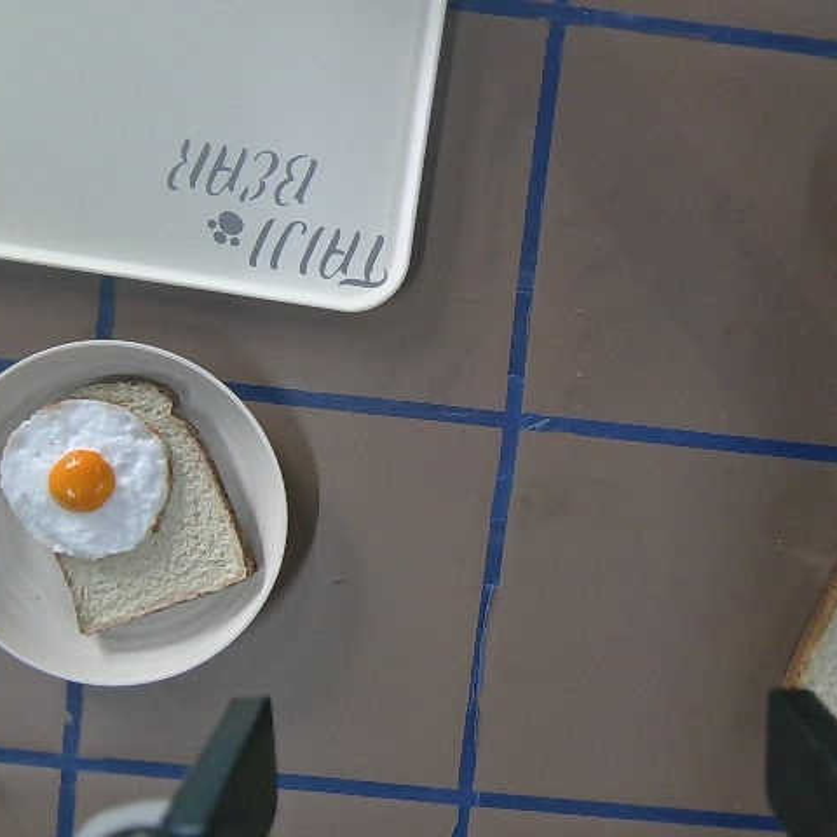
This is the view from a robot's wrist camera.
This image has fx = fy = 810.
Q: Splitting the image down the middle, would the left piece hold more or less of the plate near 7,583 than the right piece?
A: more
Q: Which vertical edge of the frame is not the closest one to the plate near 7,583, left or right?
A: right
